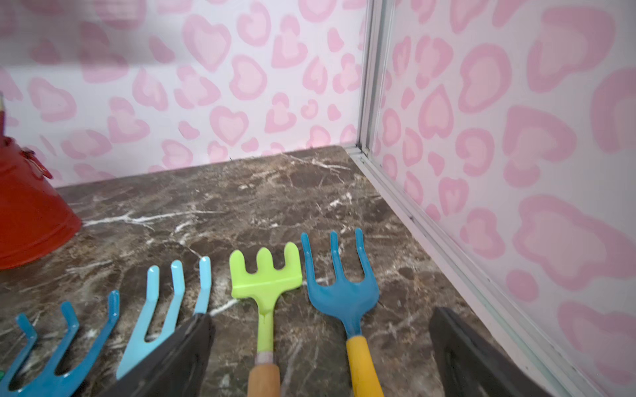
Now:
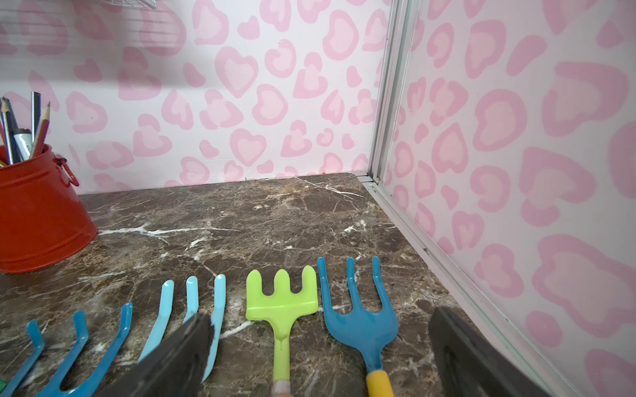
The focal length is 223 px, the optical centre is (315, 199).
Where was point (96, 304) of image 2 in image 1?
[85, 293]
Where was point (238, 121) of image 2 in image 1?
[216, 98]
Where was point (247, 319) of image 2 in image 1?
[233, 297]
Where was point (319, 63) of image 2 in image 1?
[296, 26]
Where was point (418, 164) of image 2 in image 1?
[405, 131]
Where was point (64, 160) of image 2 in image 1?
[31, 152]
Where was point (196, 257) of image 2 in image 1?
[182, 241]
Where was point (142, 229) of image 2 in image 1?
[127, 217]
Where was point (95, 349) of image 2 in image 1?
[87, 335]
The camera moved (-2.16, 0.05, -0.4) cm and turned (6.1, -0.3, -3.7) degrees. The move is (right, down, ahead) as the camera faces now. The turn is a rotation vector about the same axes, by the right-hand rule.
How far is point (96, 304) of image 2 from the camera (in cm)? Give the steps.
Same point in image 1: (85, 293)
Lens distortion: small, but non-square pixels can throw off triangulation
Depth by eye ≈ 23.1 cm
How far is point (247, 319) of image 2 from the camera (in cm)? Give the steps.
Same point in image 1: (233, 297)
Lens distortion: small, but non-square pixels can throw off triangulation
Depth by eye ≈ 22.0 cm
